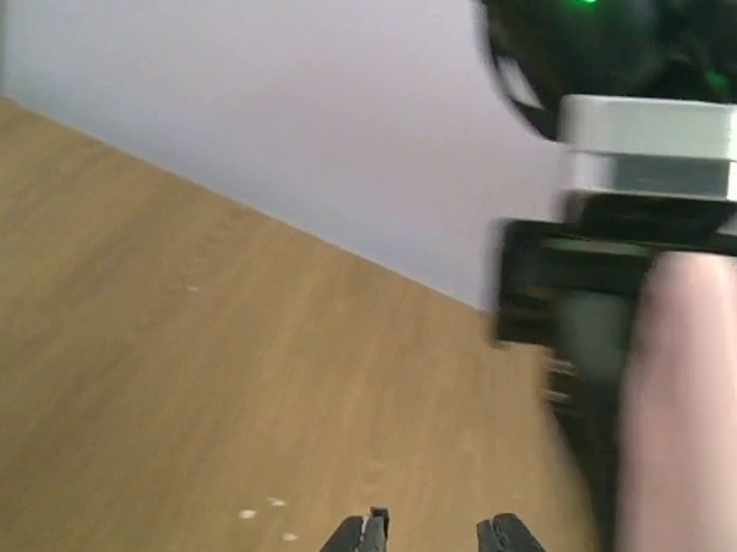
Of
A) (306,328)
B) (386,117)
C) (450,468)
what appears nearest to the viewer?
(450,468)

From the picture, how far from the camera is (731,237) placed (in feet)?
0.655

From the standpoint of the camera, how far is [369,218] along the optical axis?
761mm

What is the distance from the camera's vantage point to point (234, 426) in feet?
1.588

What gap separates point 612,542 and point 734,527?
0.258 ft

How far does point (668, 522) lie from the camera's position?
0.118 meters

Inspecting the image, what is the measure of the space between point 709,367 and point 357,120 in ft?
2.063

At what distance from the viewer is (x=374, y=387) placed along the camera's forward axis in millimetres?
568

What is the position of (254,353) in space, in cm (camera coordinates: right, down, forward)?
(-9.2, 6.4, 55.0)

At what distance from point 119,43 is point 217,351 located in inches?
14.76

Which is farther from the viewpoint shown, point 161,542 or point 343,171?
point 343,171

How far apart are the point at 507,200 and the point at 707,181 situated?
582 mm

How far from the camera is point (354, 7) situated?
2.140ft

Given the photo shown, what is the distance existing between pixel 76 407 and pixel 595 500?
1.240 feet

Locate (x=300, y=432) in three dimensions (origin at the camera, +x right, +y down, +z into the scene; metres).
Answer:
(-0.051, 0.119, 0.501)

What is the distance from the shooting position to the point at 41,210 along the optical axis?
59.8cm

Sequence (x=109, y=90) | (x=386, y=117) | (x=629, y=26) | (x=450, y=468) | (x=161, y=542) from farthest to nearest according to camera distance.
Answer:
(x=109, y=90) > (x=386, y=117) > (x=450, y=468) > (x=161, y=542) > (x=629, y=26)

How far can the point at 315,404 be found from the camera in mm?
529

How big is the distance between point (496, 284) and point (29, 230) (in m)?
0.482

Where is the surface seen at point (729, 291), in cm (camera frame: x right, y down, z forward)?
(6.5, 0.3, 11.5)

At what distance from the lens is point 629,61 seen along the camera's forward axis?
0.742 ft

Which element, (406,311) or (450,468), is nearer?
(450,468)

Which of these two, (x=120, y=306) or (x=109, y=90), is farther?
(x=109, y=90)
